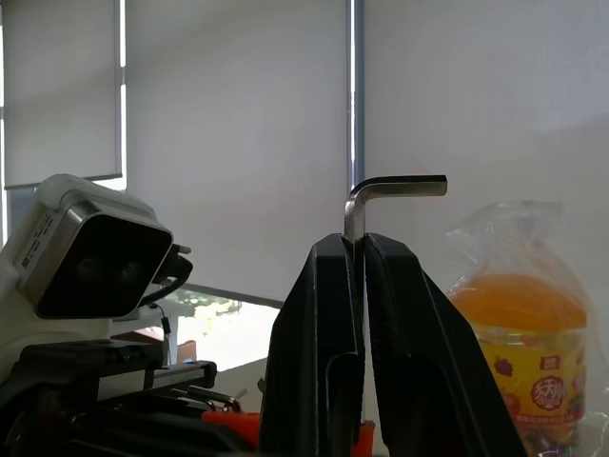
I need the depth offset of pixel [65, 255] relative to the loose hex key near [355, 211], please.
2.2 centimetres
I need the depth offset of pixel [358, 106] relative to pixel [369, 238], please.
77.6 centimetres
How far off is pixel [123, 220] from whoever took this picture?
13.2 centimetres
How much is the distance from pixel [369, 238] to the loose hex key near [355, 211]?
1.1 centimetres
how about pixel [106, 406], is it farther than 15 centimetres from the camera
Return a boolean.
False
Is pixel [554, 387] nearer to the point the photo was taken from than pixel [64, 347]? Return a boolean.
False
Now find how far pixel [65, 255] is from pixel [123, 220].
2.1 centimetres
